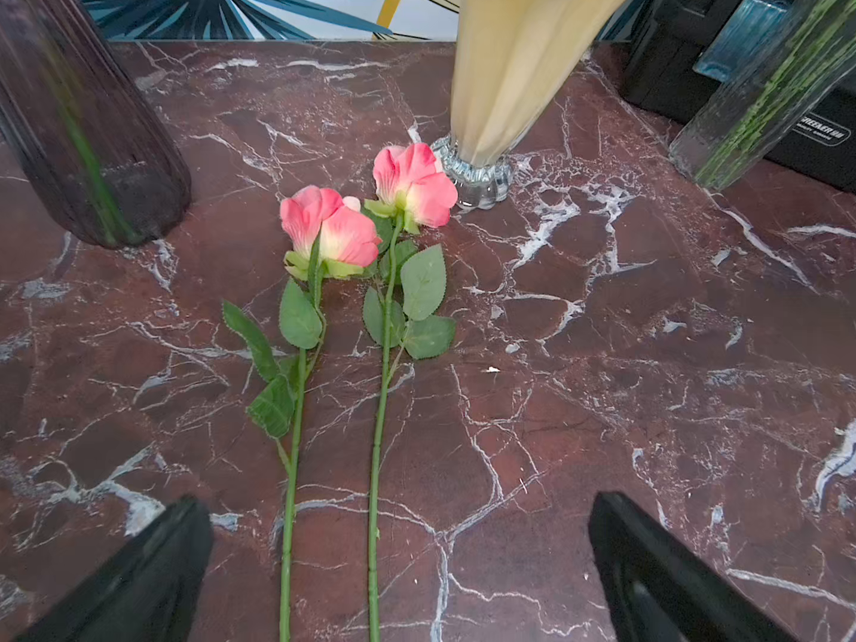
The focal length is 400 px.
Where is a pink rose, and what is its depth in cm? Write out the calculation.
Position in the image: (414, 185)
Edge pixels: (374, 164), (452, 207)
Size in the image = √((452 − 374)² + (207 − 164)²) = 89 px
True size ≈ 7.7 cm
Distance = focal length × true size / size in the image = 400 × 7.7 / 89 = 34.6 cm
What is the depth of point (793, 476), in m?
0.315
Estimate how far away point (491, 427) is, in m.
0.302
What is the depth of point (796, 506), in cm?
30.5
